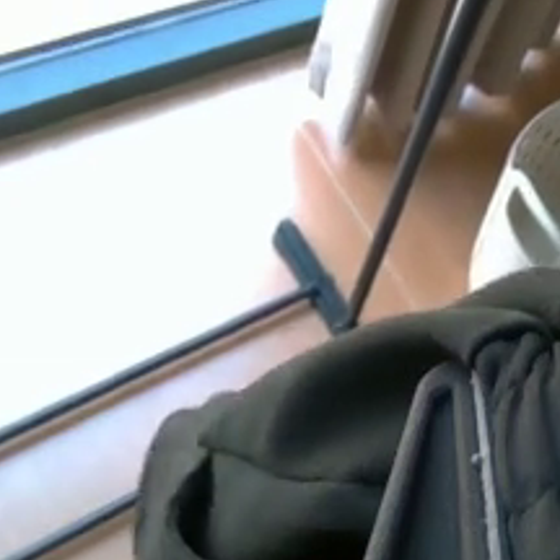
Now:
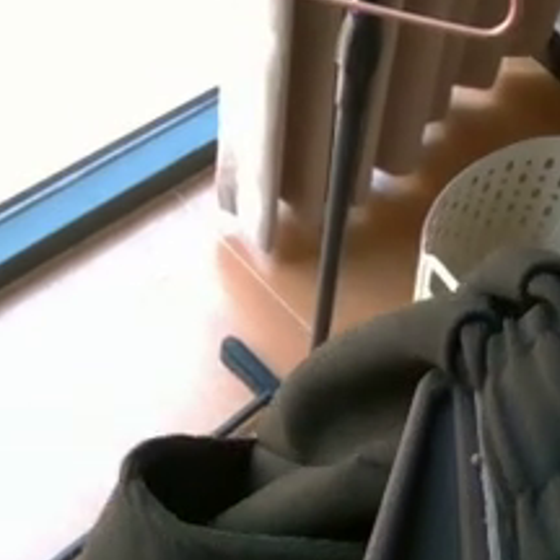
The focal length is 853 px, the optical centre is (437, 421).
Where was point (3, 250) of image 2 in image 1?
[78, 79]
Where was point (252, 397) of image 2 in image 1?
[296, 286]
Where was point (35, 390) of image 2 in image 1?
[79, 228]
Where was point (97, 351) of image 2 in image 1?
[149, 205]
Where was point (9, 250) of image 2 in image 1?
[83, 80]
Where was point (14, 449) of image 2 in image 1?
[46, 283]
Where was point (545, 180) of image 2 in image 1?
out of view
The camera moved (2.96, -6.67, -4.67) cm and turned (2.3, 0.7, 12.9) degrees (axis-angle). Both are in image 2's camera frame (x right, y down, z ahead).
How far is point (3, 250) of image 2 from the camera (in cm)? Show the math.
Match in image 1: (78, 79)
Lens distortion: small
With the camera's turn undone = (78, 79) rotated by (-2.3, -0.7, -12.9) degrees = (7, 205)
Parallax in y = 205 - 250 = -45 px
Pixels from centre = 205 - 421 = -216 px
Depth = (focal length * move down - pixels from centre * move ahead) / parallax = (853 * (-6.67) - (-216) * (-4.67)) / (-45) = (-5689.51 - 1008.72) / (-45) = -6698.23 / (-45) = 148.8 cm
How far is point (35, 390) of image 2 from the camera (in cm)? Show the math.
Match in image 1: (79, 228)
Lens distortion: small
With the camera's turn undone = (79, 228) rotated by (-2.3, -0.7, -12.9) degrees = (39, 348)
Parallax in y = 348 - 390 = -42 px
Pixels from centre = 348 - 421 = -73 px
Depth = (focal length * move down - pixels from centre * move ahead) / parallax = (853 * (-6.67) - (-73) * (-4.67)) / (-42) = (-5689.51 - 340.91) / (-42) = -6030.42 / (-42) = 143.6 cm
